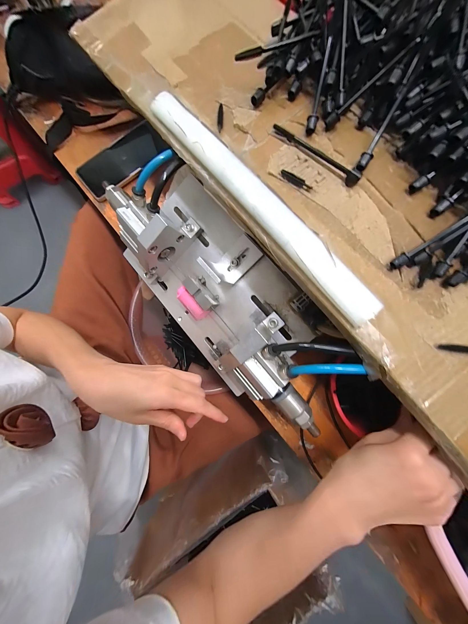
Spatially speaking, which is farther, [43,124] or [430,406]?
[43,124]

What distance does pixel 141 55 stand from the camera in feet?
0.796

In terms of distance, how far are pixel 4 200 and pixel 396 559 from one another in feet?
6.814

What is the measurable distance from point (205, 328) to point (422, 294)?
0.239 m

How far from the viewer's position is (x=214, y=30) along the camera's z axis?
24.0 centimetres

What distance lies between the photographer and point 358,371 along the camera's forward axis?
0.599 ft

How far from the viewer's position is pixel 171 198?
0.300 m

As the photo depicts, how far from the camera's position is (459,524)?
234mm

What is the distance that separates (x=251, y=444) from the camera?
0.685 metres

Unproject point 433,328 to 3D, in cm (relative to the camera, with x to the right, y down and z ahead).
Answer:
(16.0, 1.3, 16.9)

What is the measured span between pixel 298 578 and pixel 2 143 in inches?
89.61

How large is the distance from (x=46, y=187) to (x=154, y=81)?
57.06 inches

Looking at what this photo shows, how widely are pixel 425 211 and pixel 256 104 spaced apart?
0.191 metres

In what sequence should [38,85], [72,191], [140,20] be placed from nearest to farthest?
[140,20]
[38,85]
[72,191]

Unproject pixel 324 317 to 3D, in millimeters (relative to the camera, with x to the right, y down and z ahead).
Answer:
(103, 7, 238)

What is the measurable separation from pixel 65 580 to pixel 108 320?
1.225 ft

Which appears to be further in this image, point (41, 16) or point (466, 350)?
point (41, 16)

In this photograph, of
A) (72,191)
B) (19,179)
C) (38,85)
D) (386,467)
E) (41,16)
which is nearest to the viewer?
(386,467)

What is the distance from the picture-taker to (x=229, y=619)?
0.213 metres

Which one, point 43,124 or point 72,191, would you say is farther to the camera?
point 72,191

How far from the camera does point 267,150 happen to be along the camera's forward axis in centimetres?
20.7

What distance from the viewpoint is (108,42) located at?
25.0 centimetres

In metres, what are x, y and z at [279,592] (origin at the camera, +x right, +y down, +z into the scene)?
(0.046, 0.287, 0.215)
